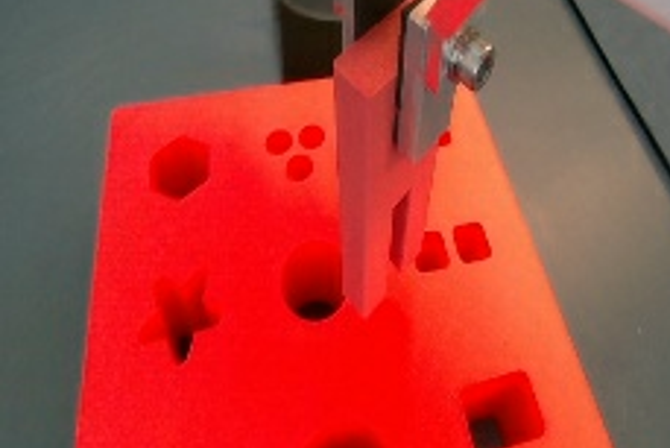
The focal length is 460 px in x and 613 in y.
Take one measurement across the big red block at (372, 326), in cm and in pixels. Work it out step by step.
Real size ≈ 22.9 cm
Edges: (92, 326), (563, 326)
Apparent size = 563 - 92 = 471 px
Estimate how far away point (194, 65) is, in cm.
37.2
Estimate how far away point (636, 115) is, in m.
0.385
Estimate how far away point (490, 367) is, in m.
0.219
